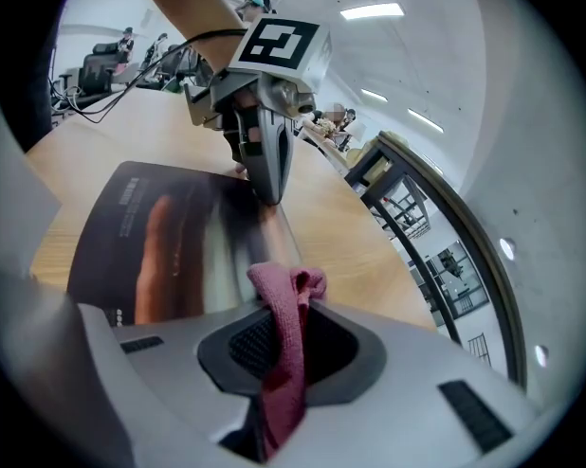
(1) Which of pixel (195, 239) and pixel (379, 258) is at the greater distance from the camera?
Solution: pixel (379, 258)
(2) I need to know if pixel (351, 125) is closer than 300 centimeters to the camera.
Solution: yes
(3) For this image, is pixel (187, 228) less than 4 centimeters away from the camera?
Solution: no
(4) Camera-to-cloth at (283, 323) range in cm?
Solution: 8.0 centimeters
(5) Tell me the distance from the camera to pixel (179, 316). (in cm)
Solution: 6.9 centimeters
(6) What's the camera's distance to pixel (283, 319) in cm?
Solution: 8.1 centimeters
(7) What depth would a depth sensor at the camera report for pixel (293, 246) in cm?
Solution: 15.9 centimeters
